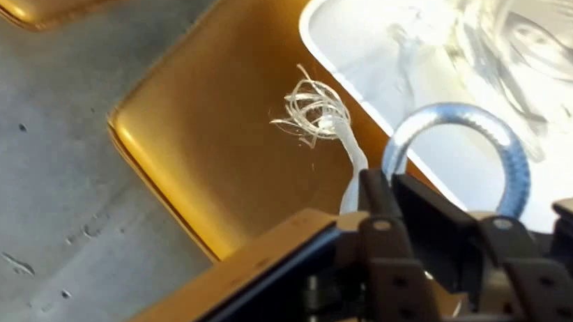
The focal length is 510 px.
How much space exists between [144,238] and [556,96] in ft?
1.355

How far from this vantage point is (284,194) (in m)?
0.431

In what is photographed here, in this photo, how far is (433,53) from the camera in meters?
0.507

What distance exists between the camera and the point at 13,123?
447 millimetres

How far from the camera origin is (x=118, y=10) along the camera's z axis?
0.581 m

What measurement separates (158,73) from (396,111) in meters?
0.196

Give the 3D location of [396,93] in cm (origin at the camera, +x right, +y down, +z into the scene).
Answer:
(9.7, -5.9, 44.2)

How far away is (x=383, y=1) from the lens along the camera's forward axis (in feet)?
1.608

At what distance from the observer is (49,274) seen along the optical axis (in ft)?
1.347

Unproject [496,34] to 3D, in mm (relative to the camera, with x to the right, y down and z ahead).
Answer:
(198, -119, 473)

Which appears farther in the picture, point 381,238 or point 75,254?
point 75,254

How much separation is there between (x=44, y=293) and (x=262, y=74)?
249mm

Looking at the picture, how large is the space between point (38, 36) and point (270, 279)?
19.00 inches

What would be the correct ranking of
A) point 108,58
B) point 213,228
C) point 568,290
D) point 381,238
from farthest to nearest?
point 108,58 → point 213,228 → point 381,238 → point 568,290

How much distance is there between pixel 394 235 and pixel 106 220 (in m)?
0.388

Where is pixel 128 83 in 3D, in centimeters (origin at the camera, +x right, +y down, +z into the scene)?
(-16.5, -8.1, 54.3)

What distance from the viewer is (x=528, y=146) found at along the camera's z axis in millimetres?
517

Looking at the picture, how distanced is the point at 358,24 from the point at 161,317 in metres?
0.394

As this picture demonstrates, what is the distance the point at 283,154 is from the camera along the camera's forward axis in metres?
0.444

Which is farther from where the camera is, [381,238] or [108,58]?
[108,58]

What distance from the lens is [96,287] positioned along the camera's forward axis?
429mm

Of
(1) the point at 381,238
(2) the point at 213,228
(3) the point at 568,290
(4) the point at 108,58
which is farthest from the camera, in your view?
(4) the point at 108,58

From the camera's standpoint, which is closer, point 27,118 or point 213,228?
point 213,228
